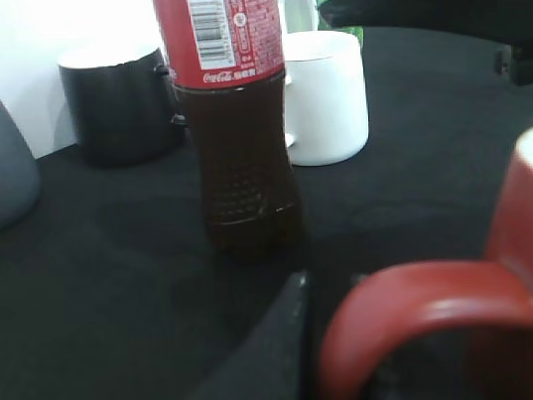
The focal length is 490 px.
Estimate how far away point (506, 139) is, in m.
0.380
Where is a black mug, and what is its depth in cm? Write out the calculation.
Location: (114, 100)
Edges: (71, 116), (166, 90)
Size in the image = sqrt((166 - 71)**2 + (116 - 90)**2) = 98 px
True size ~ 7.7 cm
Depth = focal length * true size / size in the image = 490 * 7.7 / 98 = 38.5 cm
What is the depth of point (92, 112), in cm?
38.7
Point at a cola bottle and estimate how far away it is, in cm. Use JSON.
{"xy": [233, 116], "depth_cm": 23.9}
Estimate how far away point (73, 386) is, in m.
0.215
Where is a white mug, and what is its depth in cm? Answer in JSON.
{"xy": [323, 95], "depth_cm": 35.1}
